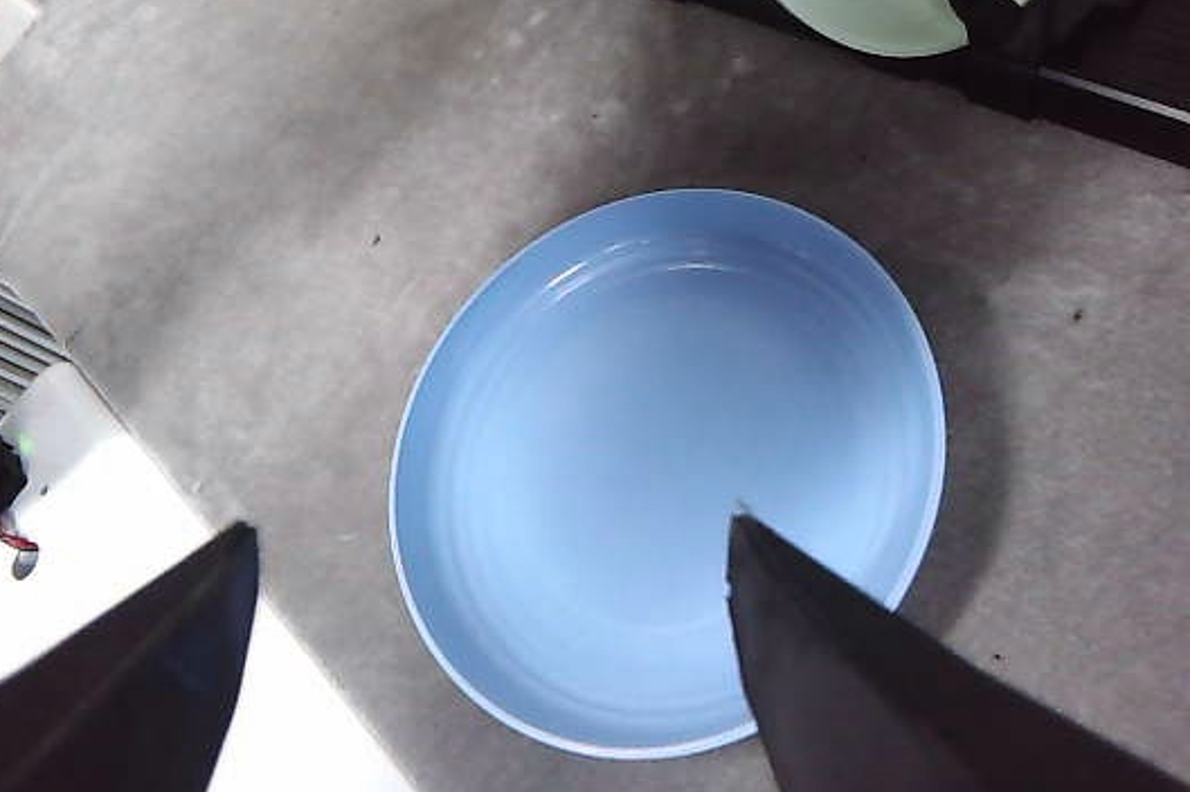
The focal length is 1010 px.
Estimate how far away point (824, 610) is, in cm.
9.5
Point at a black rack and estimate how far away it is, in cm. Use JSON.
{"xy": [1092, 55], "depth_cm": 33.7}
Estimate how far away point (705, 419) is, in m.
0.358
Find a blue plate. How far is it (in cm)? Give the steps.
Position in the image: (691, 356)
Endpoints: (442, 663), (882, 271)
Apparent size = sqrt((882 - 442)^2 + (663 - 271)^2) = 589 px
Actual size ≈ 19.6 cm
Depth = focal length * actual size / apparent size = 1010 * 19.6 / 589 = 33.6 cm
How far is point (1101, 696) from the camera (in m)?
0.270
